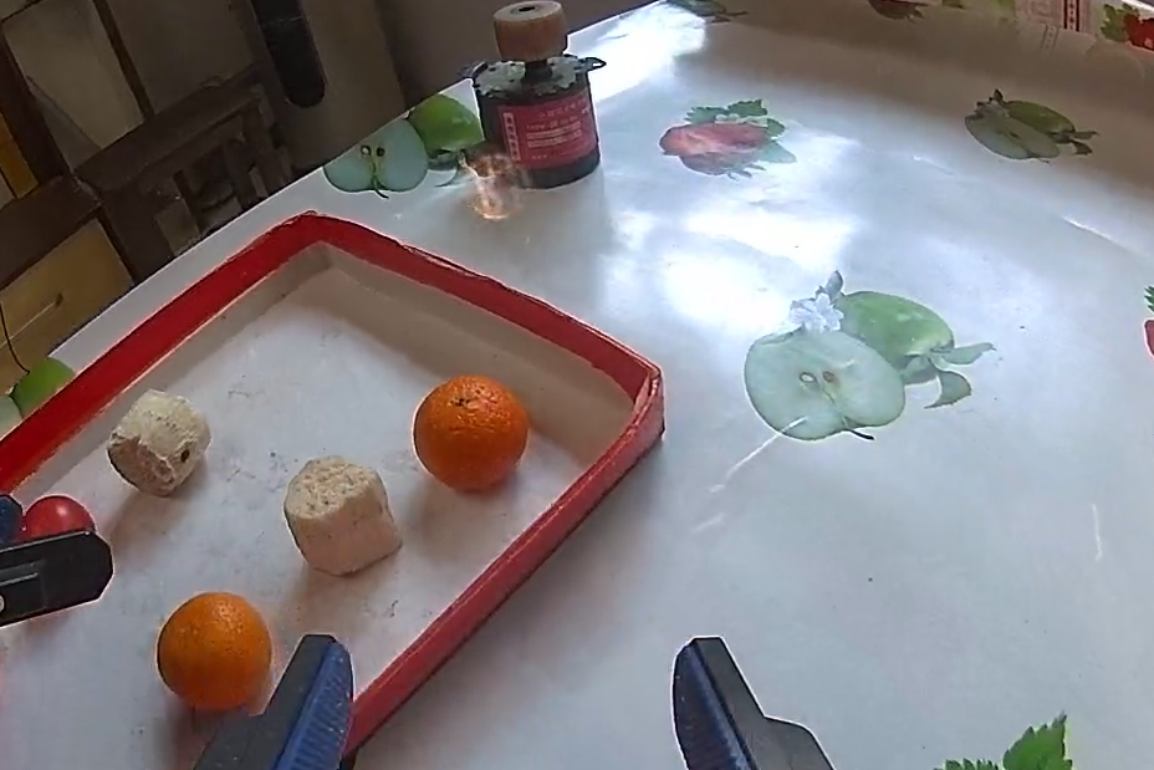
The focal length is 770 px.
In the camera's frame, moving the red-rimmed white tray near [311, 343] to where the red tomato near [62, 511] is takes 79 mm left, 68 mm down and 71 mm back.
direction to move the red tomato near [62, 511] to reach the orange near [470, 427], left or right: right
